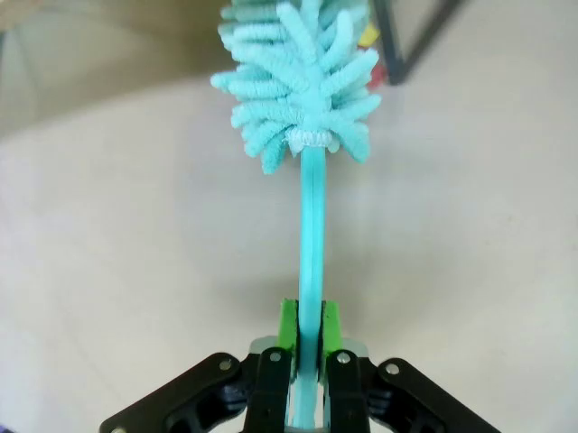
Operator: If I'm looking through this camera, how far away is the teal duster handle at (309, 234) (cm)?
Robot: 12.5cm.
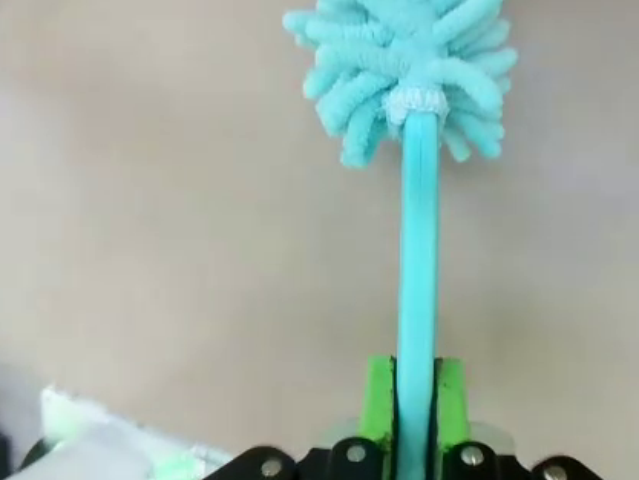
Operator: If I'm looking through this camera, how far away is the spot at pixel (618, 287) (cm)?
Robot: 29.5cm.
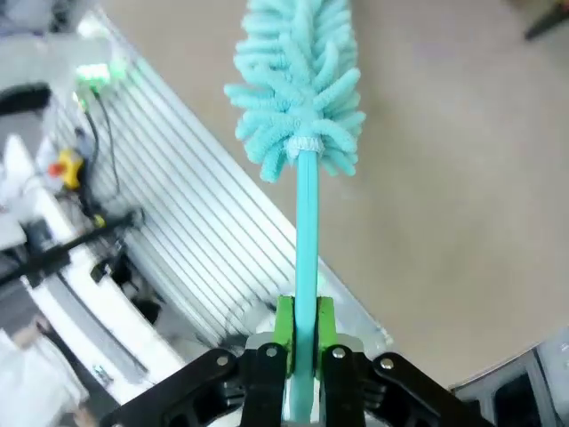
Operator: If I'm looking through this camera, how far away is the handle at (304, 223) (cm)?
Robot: 13.0cm.
